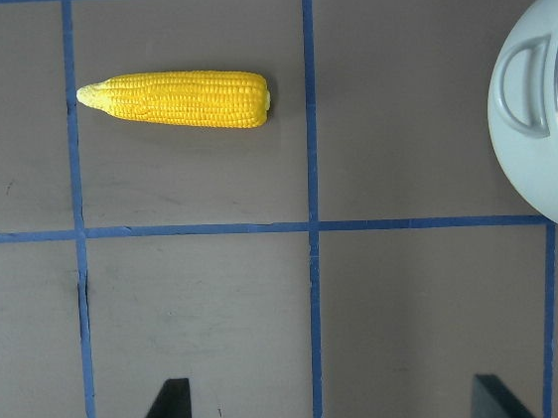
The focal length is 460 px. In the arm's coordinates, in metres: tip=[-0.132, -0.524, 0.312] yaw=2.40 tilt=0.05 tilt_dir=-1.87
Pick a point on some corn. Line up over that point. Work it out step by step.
Corn: at (193, 98)
Where the gripper would land: (310, 260)
Error right in the picture ~ -0.106 m
Error up in the picture ~ 0.155 m
Picture right, in the arm's axes = (cos(yaw), sin(yaw)) = (cos(2.40), sin(2.40)) = (-0.737, 0.675)
Picture up, in the arm's axes = (-sin(yaw), cos(yaw)) = (-0.675, -0.737)
Move = error right * picture right + error up * picture up = -0.106 * (-0.737, 0.675) + 0.155 * (-0.675, -0.737) = (-0.027, -0.186) m
New position = tip + move = (-0.132, -0.524) + (-0.027, -0.186) = (-0.159, -0.710) m
Distance to move = sqrt((-0.027)**2 + (-0.186)**2) = 0.188 m
Lined up already (within 0.02 m)? 0.188 >= 0.02, so no
